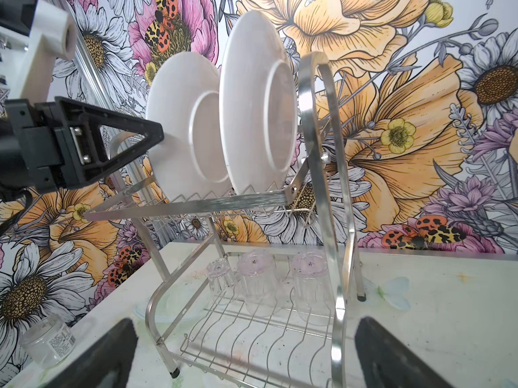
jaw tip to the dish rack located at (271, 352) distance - 38.1 cm
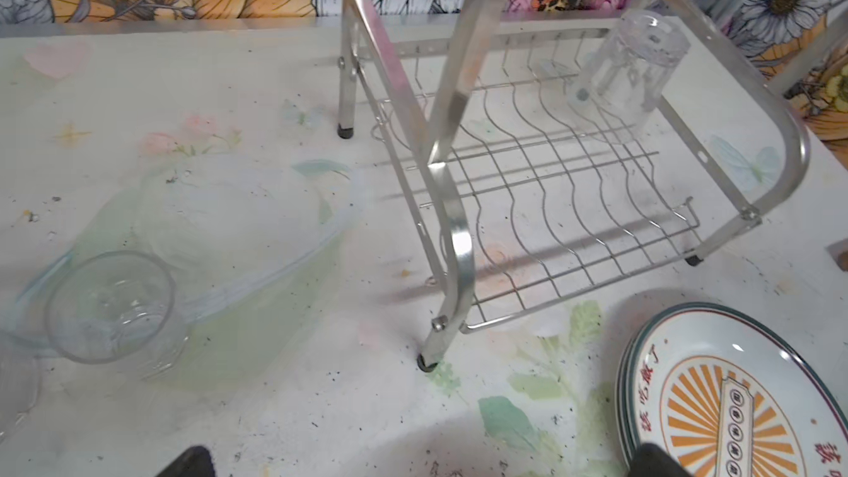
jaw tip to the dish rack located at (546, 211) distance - 37.2 cm
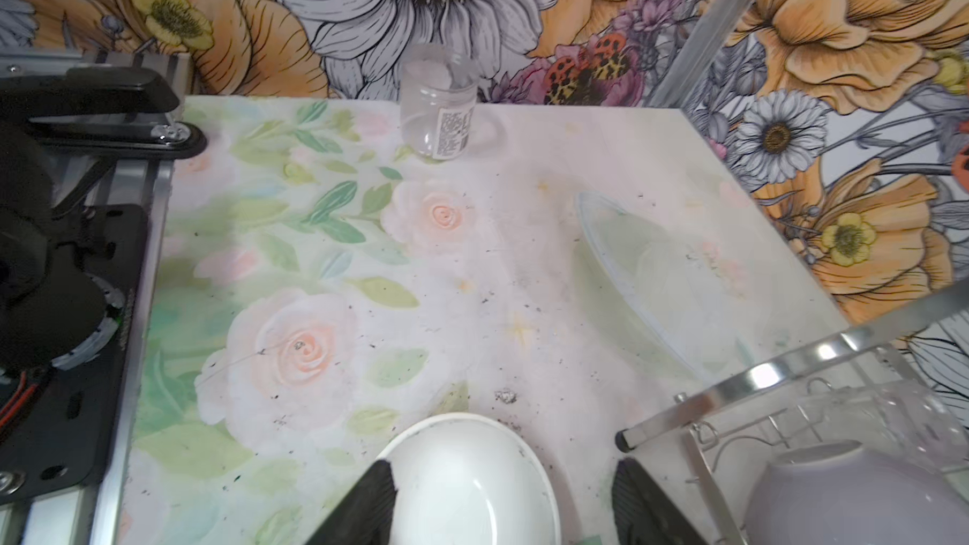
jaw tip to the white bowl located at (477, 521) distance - 18.4 cm
